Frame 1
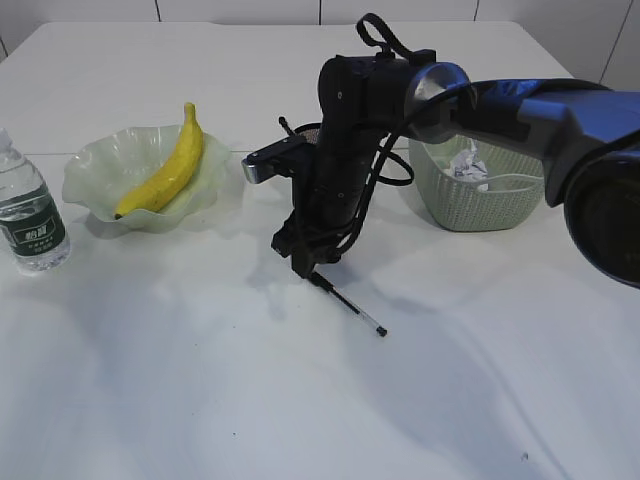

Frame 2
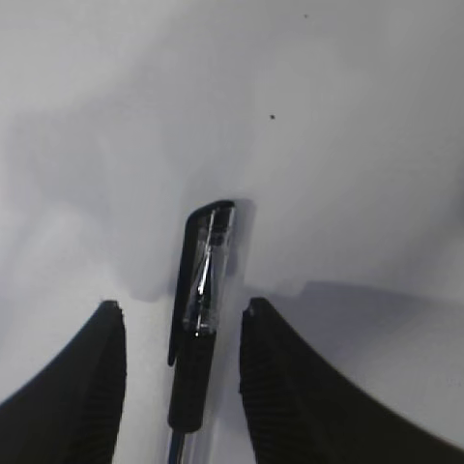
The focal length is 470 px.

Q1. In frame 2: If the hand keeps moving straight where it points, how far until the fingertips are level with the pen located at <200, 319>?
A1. 1.2 centimetres

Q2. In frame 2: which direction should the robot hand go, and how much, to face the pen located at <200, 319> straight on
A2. 0.6 centimetres right, 1.1 centimetres down

